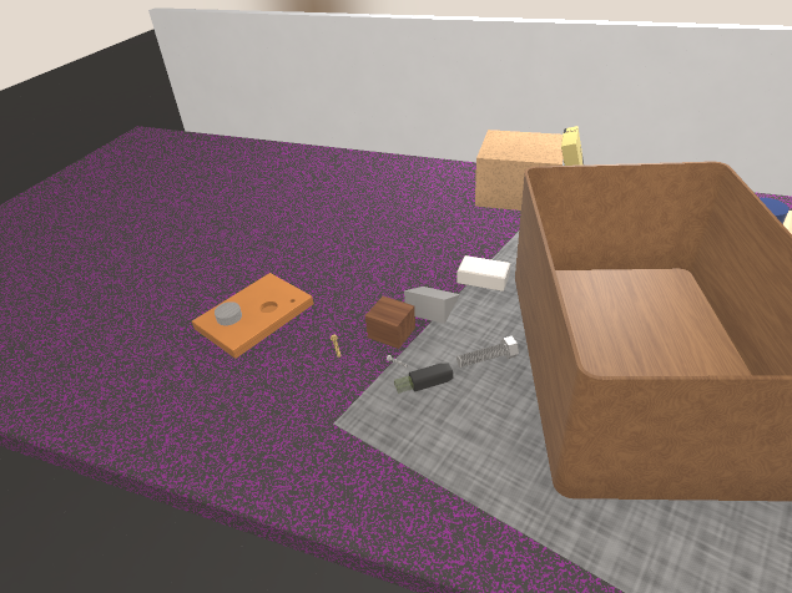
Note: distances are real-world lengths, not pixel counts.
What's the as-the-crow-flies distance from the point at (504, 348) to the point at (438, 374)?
2.8 in.

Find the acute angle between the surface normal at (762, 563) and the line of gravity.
0°.

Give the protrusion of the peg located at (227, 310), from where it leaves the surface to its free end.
0.4 in.

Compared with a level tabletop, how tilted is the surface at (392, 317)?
1°.

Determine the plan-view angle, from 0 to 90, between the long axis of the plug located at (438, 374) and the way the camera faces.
74°.

